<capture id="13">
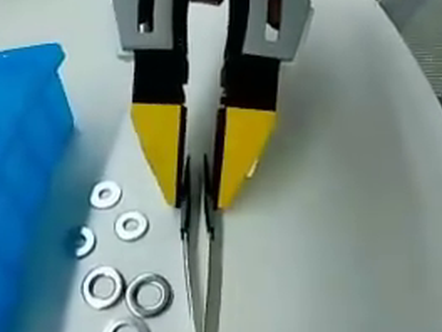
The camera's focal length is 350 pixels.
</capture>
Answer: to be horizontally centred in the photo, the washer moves right.
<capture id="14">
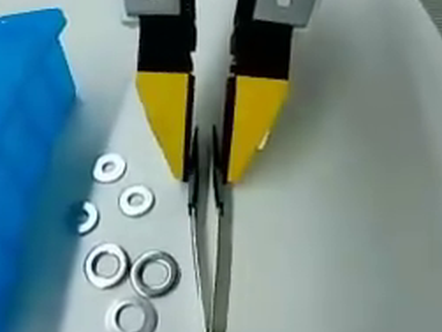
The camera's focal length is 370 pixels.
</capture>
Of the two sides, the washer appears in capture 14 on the left.
